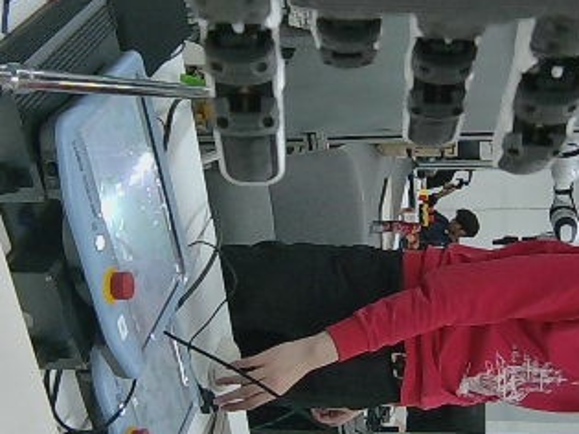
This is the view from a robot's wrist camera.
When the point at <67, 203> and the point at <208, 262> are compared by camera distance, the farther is the point at <208, 262>.
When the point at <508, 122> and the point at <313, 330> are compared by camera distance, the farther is the point at <313, 330>.
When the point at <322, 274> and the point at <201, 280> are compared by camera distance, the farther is the point at <322, 274>.
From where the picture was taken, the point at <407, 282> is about 1.61 meters away.
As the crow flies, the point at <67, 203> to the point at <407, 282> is 0.94 meters.
